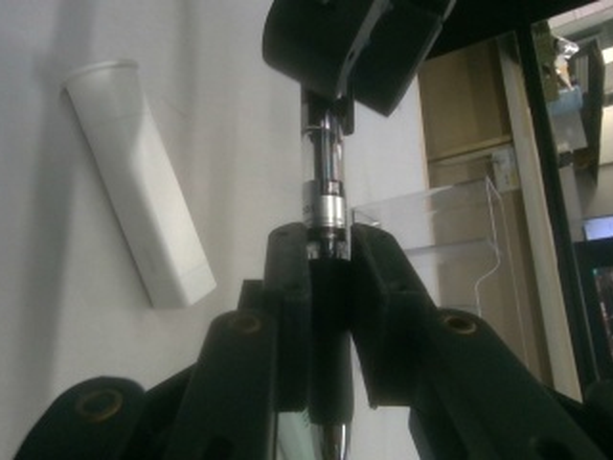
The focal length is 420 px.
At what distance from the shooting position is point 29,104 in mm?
134

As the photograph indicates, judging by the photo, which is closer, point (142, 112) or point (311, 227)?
point (311, 227)

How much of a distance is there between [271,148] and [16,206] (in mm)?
149

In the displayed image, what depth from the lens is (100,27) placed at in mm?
162

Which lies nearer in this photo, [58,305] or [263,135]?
[58,305]

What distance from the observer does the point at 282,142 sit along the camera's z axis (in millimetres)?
263

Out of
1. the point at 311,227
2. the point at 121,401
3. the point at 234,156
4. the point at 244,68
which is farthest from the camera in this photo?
the point at 244,68

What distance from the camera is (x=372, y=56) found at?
0.545 feet

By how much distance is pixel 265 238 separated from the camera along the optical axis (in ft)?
0.760

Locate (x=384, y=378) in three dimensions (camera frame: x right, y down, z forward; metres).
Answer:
(0.013, 0.025, 0.071)

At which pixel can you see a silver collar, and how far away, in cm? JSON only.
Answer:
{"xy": [324, 206], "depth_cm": 9.3}

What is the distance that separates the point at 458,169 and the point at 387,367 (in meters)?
1.736

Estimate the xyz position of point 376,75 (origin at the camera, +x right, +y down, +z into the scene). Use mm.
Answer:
(28, -62, 169)

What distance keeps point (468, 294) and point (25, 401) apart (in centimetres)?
23.9

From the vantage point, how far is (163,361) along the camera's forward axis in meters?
0.162

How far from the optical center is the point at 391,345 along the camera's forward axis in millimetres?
70

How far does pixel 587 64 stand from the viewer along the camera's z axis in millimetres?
3255
